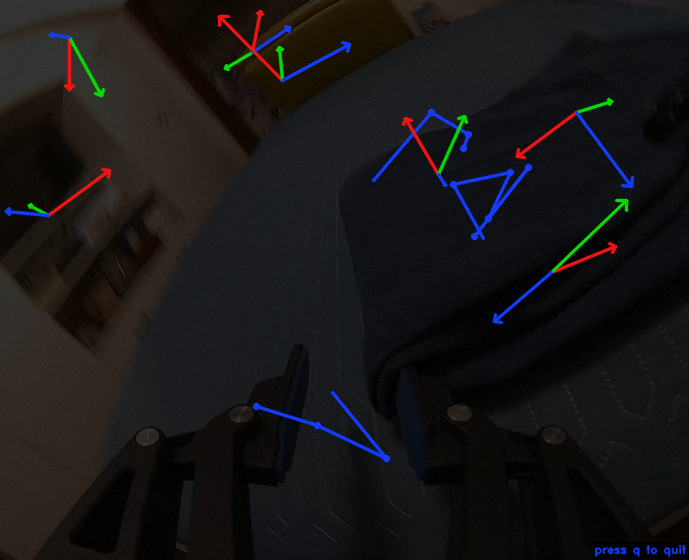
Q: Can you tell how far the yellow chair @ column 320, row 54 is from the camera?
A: I'd estimate 134.4 centimetres.
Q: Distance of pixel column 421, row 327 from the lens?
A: 12.4 centimetres, roughly.
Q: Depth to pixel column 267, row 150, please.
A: I'd estimate 92.4 centimetres.
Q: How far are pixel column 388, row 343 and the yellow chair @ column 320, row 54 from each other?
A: roughly 169.6 centimetres
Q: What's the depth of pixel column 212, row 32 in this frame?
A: Its depth is about 251.1 centimetres.
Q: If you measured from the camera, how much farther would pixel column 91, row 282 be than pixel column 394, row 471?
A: The gap is 102.3 centimetres.
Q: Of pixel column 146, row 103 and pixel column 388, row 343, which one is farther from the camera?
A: Pixel column 146, row 103.
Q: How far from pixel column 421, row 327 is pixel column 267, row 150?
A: My estimate is 94.3 centimetres.
